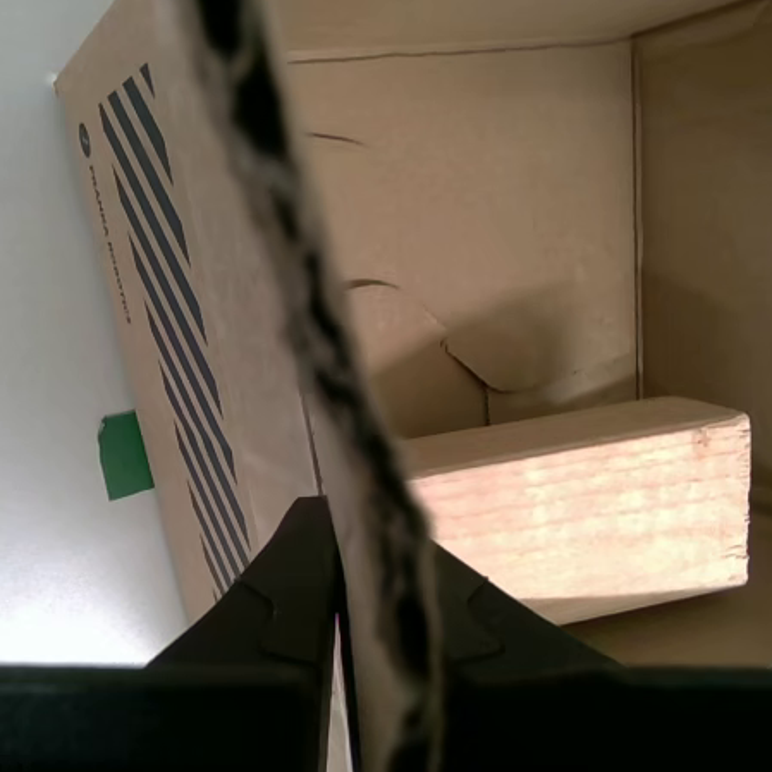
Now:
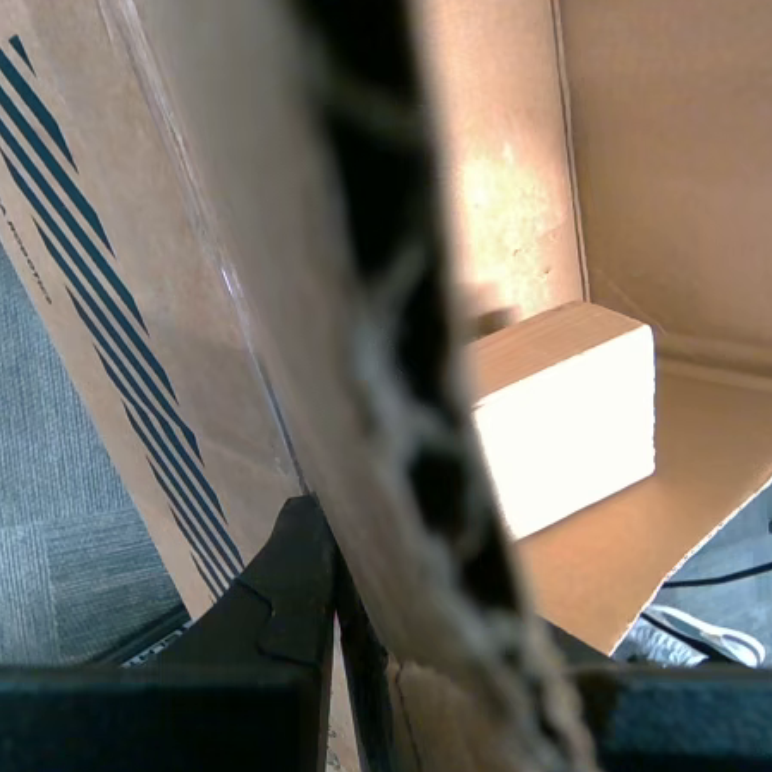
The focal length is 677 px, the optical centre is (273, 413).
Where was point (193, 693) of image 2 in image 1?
on the gripper
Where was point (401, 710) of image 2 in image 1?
on the gripper
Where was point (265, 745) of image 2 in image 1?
on the gripper
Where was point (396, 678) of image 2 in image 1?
on the gripper
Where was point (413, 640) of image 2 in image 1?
on the gripper
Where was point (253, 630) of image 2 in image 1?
on the gripper
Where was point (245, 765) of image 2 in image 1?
on the gripper
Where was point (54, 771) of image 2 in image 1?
on the gripper
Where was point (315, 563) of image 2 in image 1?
on the gripper
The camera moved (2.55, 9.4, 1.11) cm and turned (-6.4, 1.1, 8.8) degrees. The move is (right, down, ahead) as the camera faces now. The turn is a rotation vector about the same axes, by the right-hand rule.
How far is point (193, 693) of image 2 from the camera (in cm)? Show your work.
Same point in image 1: it moves with the camera, so can't triangulate
Estimated depth ≈ 3.3 cm
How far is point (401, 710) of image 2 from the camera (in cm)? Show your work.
Same point in image 1: it moves with the camera, so can't triangulate
Estimated depth ≈ 7.1 cm
